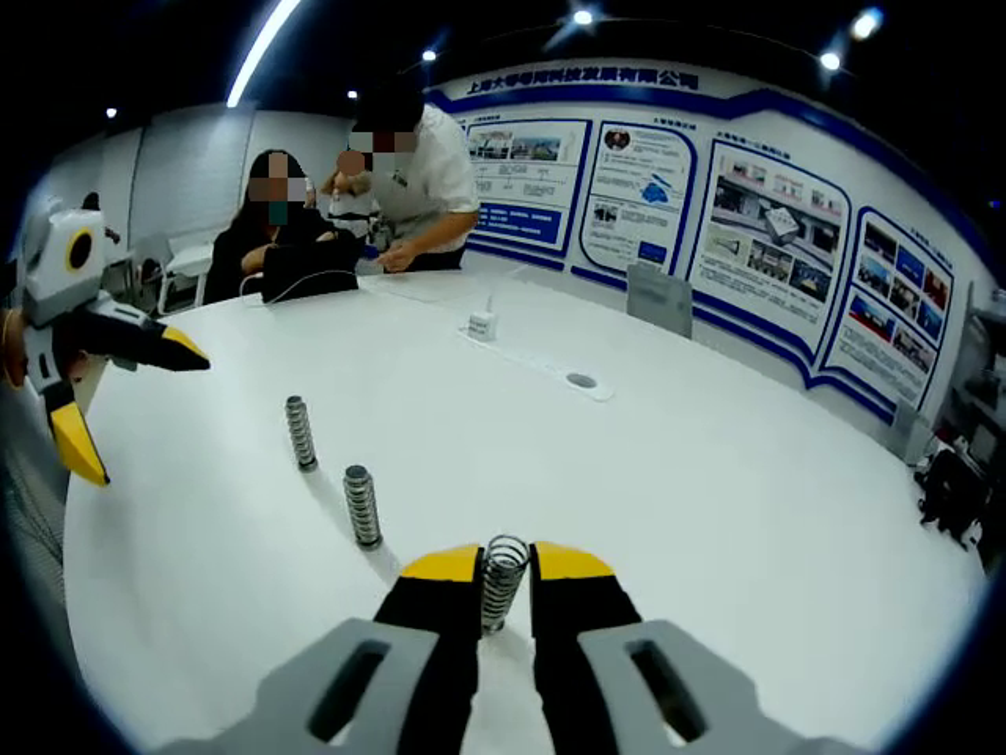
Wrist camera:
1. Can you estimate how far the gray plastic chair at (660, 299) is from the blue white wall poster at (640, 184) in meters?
roughly 1.005m
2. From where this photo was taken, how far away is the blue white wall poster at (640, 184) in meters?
roughly 1.679m
